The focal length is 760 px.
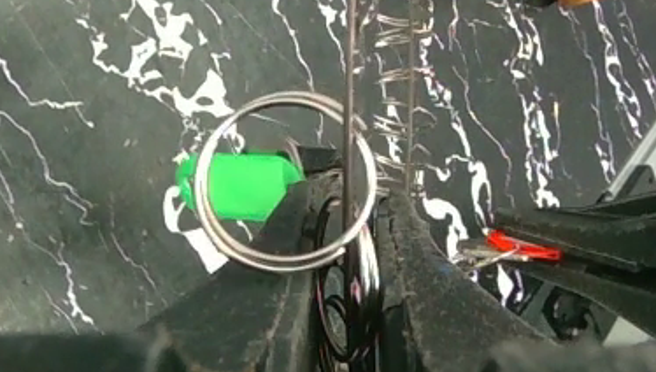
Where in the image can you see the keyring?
(370,185)

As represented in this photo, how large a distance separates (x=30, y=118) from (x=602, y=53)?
1.555 ft

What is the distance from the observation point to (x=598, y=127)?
0.605 m

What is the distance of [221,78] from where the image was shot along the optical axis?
0.352m

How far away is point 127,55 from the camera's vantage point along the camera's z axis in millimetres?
319

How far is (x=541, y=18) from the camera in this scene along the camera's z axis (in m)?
0.544

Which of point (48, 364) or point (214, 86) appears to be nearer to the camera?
point (48, 364)

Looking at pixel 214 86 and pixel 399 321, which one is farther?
pixel 214 86

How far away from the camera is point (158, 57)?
32.9 cm

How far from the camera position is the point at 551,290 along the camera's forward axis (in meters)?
0.554

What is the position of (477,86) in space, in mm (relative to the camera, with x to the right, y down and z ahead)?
(99, -65, 489)

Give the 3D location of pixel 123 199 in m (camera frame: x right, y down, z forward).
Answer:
(-0.084, 0.005, 0.320)

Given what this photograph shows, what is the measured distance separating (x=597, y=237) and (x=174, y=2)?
211 millimetres

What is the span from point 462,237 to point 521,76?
13.0 cm

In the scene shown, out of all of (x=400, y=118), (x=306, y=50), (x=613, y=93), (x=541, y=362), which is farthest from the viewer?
(x=613, y=93)

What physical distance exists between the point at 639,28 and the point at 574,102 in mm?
144

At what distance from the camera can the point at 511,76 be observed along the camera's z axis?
20.31 inches

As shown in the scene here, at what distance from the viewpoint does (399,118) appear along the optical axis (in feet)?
1.387
